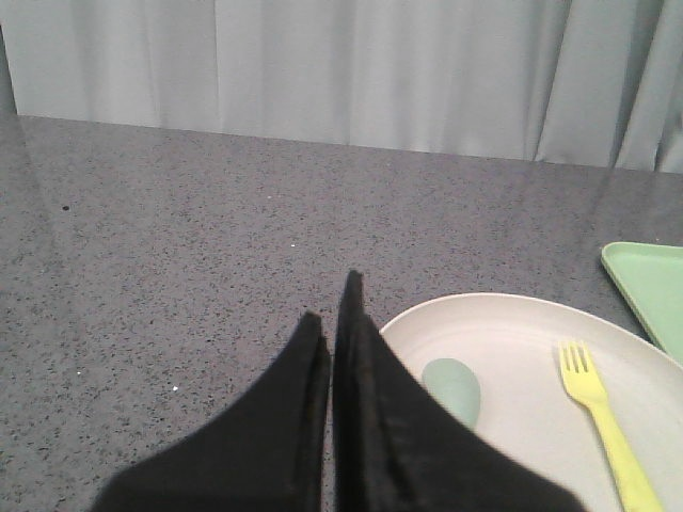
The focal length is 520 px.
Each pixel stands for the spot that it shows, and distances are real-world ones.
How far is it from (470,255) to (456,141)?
0.924 feet

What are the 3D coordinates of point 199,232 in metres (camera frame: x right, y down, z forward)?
(-0.139, 0.000, 0.510)

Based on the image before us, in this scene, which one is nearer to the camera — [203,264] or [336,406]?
[336,406]

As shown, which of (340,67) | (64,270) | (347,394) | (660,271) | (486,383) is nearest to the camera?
(347,394)

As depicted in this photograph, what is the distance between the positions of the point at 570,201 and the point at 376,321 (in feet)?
1.137

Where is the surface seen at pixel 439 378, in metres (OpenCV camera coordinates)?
(0.063, 0.095, 0.341)

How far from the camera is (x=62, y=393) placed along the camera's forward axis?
0.330 m

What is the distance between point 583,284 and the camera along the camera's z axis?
18.72 inches

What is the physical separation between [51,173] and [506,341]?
1.710 feet

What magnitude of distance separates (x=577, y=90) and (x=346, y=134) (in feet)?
1.015

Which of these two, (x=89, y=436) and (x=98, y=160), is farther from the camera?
(x=98, y=160)

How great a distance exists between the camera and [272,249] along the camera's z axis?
49.2cm

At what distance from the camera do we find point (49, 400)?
32.4 cm

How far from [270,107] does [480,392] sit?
0.509 metres

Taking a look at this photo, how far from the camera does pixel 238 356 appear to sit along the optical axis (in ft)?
1.201

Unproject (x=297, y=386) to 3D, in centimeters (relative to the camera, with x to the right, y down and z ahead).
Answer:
(-0.7, 2.5, 8.5)

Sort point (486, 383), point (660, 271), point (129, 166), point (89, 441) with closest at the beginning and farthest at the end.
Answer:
1. point (89, 441)
2. point (486, 383)
3. point (660, 271)
4. point (129, 166)

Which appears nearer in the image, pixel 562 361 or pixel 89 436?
pixel 89 436

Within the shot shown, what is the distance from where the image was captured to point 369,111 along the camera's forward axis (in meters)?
0.726

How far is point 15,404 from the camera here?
12.57 inches

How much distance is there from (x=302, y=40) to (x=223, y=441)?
0.672 meters

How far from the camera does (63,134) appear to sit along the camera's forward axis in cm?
70.3

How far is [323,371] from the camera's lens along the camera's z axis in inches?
4.18
